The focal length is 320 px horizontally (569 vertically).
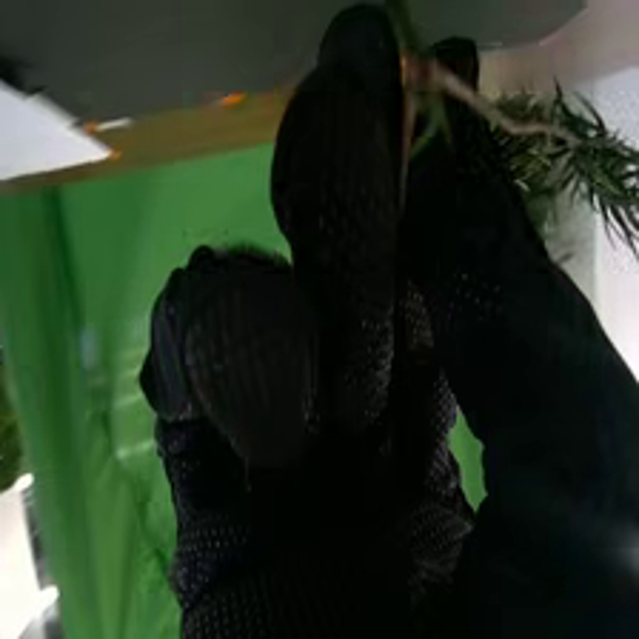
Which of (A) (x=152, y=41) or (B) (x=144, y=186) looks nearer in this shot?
(A) (x=152, y=41)

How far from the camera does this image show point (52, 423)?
116.4 centimetres

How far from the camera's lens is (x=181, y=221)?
1.20 meters

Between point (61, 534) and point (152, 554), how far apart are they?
1.049 feet

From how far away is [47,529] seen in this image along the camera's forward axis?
118.7 cm

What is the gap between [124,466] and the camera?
1241 mm

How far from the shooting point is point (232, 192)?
122.5cm

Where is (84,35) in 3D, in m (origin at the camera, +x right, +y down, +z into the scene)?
(-0.135, -0.090, 0.181)

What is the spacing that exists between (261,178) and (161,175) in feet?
1.19

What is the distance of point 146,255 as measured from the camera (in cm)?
118.7

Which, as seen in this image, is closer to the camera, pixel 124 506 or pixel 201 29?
pixel 201 29

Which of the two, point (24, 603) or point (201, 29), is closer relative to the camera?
point (201, 29)

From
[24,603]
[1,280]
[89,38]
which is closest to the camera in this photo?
[89,38]

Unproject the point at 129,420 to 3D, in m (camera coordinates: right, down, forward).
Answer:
(-0.739, 0.223, 1.227)

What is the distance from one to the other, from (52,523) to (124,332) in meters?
0.48

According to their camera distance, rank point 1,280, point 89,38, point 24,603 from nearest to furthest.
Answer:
point 89,38
point 1,280
point 24,603

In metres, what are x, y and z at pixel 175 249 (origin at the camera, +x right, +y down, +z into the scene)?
(-0.550, -0.142, 1.201)

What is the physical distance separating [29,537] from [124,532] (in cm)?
206.7

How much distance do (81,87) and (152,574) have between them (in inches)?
54.56

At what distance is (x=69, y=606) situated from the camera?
1239 mm

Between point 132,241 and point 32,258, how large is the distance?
323 millimetres

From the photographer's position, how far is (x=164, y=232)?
1191mm

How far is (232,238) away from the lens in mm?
1235
